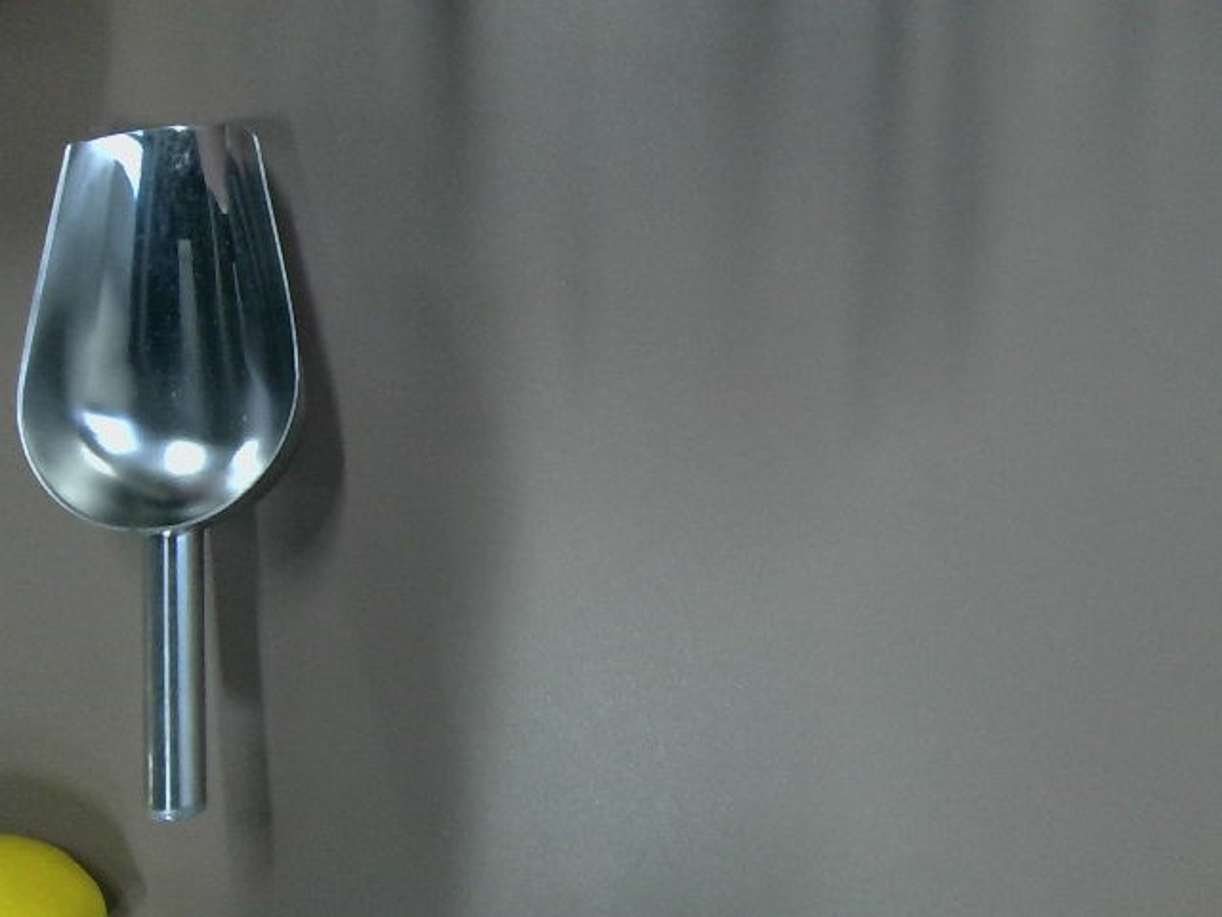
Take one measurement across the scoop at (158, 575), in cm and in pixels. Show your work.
True size ≈ 23.5 cm
Endpoints: (158, 128), (158, 818)
Size in the image = 818 - 128 = 690 px
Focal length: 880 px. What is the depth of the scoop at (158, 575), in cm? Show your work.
Distance from the camera = focal length * true size / size in the image = 880 * 23.5 / 690 = 30.0 cm
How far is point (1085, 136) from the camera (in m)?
0.31
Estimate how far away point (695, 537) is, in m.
0.33
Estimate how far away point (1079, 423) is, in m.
0.32
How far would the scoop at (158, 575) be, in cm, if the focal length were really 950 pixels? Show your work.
Distance from the camera = focal length * true size / size in the image = 950 * 23.5 / 690 = 32.4 cm
